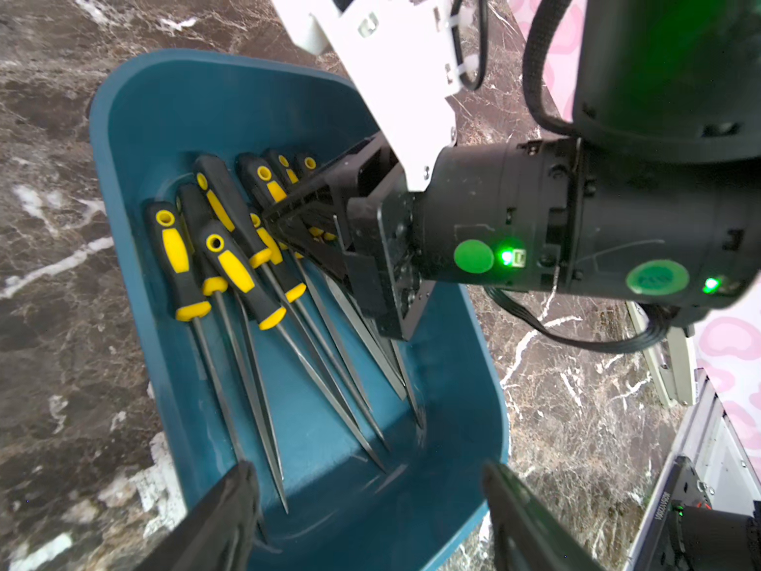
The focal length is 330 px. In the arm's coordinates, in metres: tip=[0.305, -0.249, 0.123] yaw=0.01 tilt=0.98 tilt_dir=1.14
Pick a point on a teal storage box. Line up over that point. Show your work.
Teal storage box: at (375, 527)
Where the gripper would land: (262, 459)
Offset right in the picture ≈ 0.058 m
Offset up in the picture ≈ -0.033 m
Picture right, in the arm's axes = (cos(yaw), sin(yaw)) = (cos(0.01), sin(0.01)) = (1.000, 0.010)
Picture up, in the arm's axes = (-sin(yaw), cos(yaw)) = (-0.010, 1.000)
Move = offset right × picture right + offset up × picture up = 0.058 × (1.000, 0.010) + (-0.033) × (-0.010, 1.000) = (0.058, -0.032) m
Target = tip + move = (0.305, -0.249) + (0.058, -0.032) = (0.363, -0.281) m
Length of the move = √(0.058² + (-0.032)²) = 0.066 m
Lined up before moving (within 0.02 m)? 0.066 ≥ 0.02, so no
